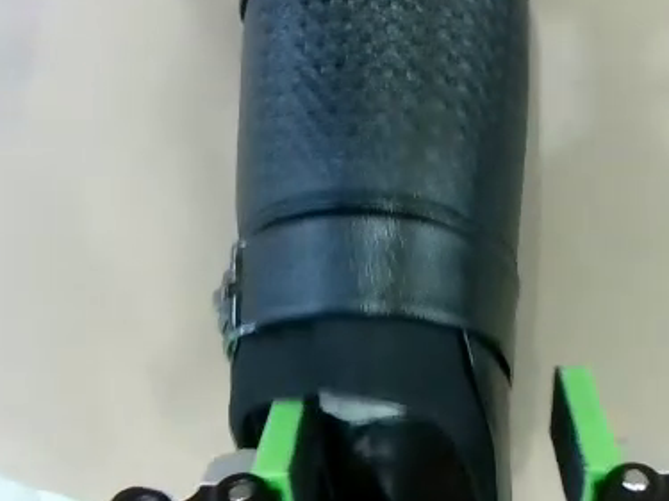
Is the point at (632, 364) nearer the camera than the point at (361, 402) is?

no

Is the point at (220, 97) farther from the camera than the point at (239, 286)?

yes

Say how far the point at (632, 364) is from the point at (239, 286). Use mm.

roughly 138 mm

In three-dimensional space, how far apart are the point at (489, 448) and the point at (366, 434) in mm?

roughly 27 mm

Which one's further back, the point at (644, 344) or the point at (489, 448)?

the point at (644, 344)

Compute the depth of the point at (366, 434) in camera coordinates. Use mm.

roughly 121 mm

Compute the norm of the vector from the point at (644, 344) to the point at (361, 402). Use mm.

roughly 128 mm

